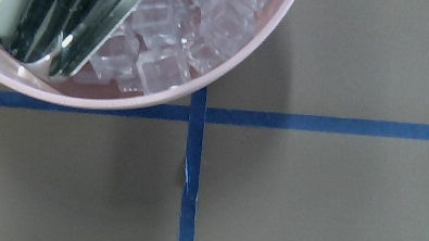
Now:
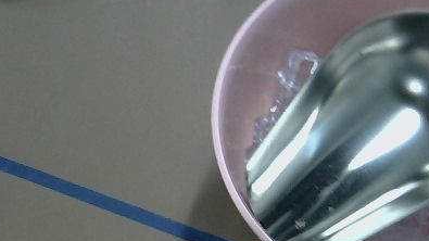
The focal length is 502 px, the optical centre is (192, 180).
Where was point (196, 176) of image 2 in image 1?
out of view
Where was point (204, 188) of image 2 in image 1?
out of view
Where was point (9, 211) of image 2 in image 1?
out of view
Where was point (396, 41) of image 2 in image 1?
out of view
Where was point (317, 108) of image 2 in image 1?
out of view
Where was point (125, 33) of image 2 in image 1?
out of view
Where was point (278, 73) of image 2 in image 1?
out of view
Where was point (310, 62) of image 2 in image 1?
out of view
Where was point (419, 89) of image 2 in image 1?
out of view
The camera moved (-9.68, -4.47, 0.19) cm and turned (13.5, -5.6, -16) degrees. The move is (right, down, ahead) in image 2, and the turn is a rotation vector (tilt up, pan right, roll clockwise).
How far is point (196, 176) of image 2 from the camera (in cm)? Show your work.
In image 1: out of view, so can't triangulate
Estimated depth ≈ 36.1 cm
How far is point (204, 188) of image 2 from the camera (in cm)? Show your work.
In image 1: out of view, so can't triangulate
Estimated depth ≈ 35.8 cm
